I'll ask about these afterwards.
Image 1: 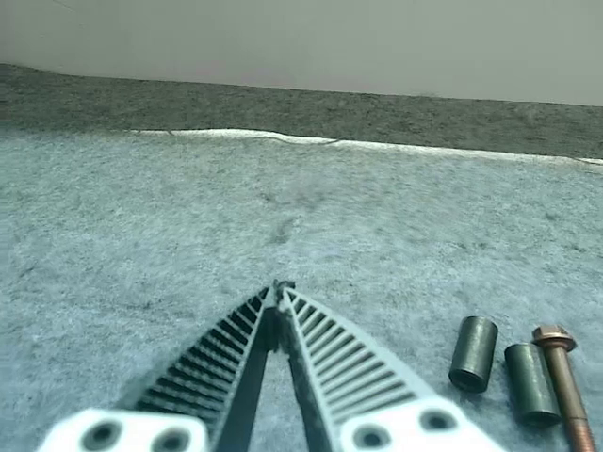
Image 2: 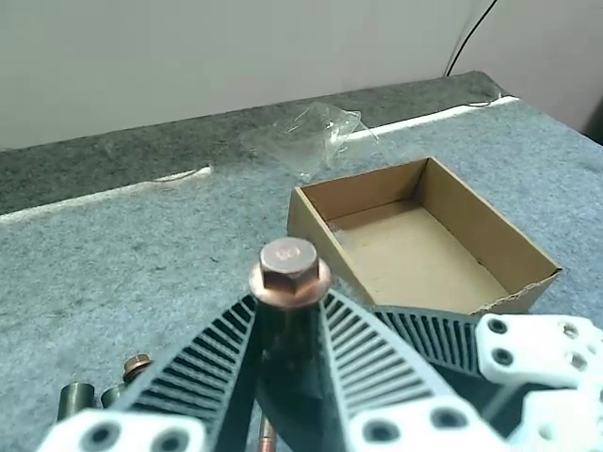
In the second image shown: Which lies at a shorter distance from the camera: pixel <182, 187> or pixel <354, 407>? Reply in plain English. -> Looks like pixel <354, 407>.
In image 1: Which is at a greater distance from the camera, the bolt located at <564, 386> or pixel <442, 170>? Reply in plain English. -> Pixel <442, 170>, it's more distant.
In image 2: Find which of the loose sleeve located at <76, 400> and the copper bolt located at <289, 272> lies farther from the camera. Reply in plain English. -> the loose sleeve
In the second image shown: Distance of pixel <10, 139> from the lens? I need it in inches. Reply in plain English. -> Around 16.3 inches.
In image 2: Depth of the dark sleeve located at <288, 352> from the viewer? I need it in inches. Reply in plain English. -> It's 4.7 inches away.
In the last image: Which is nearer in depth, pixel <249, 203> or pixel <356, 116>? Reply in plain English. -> Pixel <249, 203> is closer to the camera.
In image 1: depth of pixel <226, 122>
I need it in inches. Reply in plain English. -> It's roughly 16.0 inches from the lens.
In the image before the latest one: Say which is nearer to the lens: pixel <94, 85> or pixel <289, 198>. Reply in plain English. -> The closer one is pixel <289, 198>.
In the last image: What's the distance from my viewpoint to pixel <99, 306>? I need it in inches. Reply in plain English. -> 11.8 inches, roughly.
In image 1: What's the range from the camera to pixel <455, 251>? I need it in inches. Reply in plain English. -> About 10.9 inches from the camera.
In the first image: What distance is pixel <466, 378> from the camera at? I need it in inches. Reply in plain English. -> It's roughly 8.0 inches from the lens.
